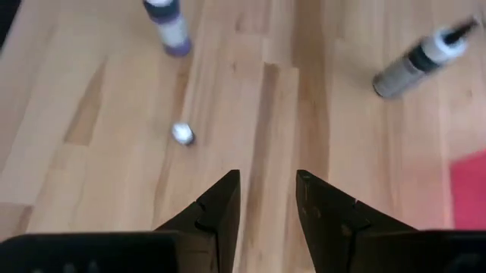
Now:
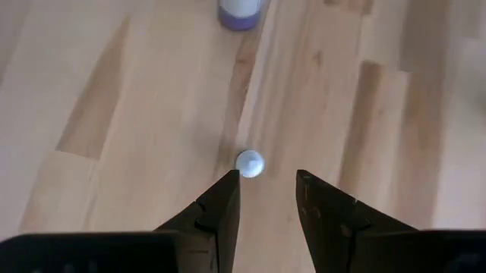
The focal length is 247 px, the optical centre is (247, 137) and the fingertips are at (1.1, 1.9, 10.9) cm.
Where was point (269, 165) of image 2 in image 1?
[204, 140]
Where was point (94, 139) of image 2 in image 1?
[87, 132]
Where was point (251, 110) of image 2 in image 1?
[189, 105]
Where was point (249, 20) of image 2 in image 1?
[183, 48]
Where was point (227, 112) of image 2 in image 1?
[173, 108]
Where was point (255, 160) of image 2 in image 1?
[183, 129]
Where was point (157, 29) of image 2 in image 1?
[125, 62]
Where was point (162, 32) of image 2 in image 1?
[128, 64]
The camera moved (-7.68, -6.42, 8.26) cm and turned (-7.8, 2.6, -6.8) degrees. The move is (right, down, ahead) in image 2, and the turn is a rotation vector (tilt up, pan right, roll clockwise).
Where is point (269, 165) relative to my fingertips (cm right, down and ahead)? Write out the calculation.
Same point in image 1: (204, 140)
Lens distortion: small
Corrected for the turn = (204, 140) rotated by (7.8, -2.6, 6.8) degrees = (194, 100)
Disparity in x = 194 − 269 = -75 px
Pixels from centre = 194 − 247 = -53 px
Depth = (focal length × move right − pixels from centre × move ahead) / disparity = (247 × (-7.68) − (-53) × 8.26) / (-75) = (-1896.96 − (-437.78)) / (-75) = -1459.18 / (-75) = 19.5 cm
Right of the camera = (x − centre x) × depth / focal length = (269 − 247) × 19.5 / 247 = 1.7 cm
Down from the camera = (y − centre y) × depth / focal length = (165 − 137) × 19.5 / 247 = 2.2 cm
Offset = (right, down, depth) − fingertips = (1.7, 2.2, 19.5) − (1.1, 1.9, 10.9) = (0.6, 0.3, 8.6) cm
Between the fingers? no
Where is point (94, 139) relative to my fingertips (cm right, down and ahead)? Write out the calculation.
Same point in image 1: (87, 132)
Lens distortion: small
Corrected for the turn = (87, 132) rotated by (7.8, -2.6, 6.8) degrees = (71, 77)
Disparity in y = 77 − 139 = -62 px
Pixels from centre = 77 − 137 = -60 px
Depth = (focal length × move down − pixels from centre × move ahead) / disparity = (247 × (-6.42) − (-60) × 8.26) / (-62) = (-1585.74 − (-495.6)) / (-62) = -1090.14 / (-62) = 17.6 cm
Right of the camera = (x − centre x) × depth / focal length = (94 − 247) × 17.6 / 247 = -10.9 cm
Down from the camera = (y − centre y) × depth / focal length = (139 − 137) × 17.6 / 247 = 0.1 cm
Offset = (right, down, depth) − fingertips = (-10.9, 0.1, 17.6) − (1.1, 1.9, 10.9) = (-12.0, -1.8, 6.7) cm
Between the fingers? no
